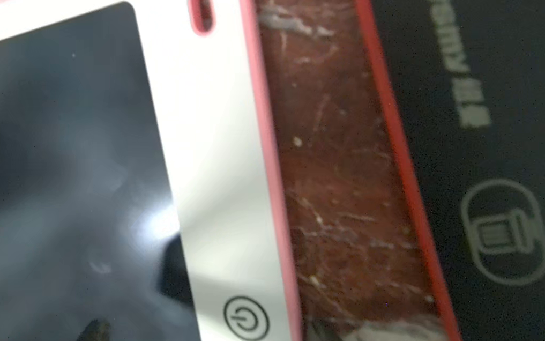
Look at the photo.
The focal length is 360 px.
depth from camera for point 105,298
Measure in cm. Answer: 11.5 cm
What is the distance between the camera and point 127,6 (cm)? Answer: 8.4 cm
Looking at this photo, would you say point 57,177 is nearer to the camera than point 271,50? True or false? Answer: false
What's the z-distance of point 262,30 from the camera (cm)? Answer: 8.4 cm
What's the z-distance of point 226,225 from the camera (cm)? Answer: 9.7 cm
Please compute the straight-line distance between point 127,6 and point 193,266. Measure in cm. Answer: 6.8 cm
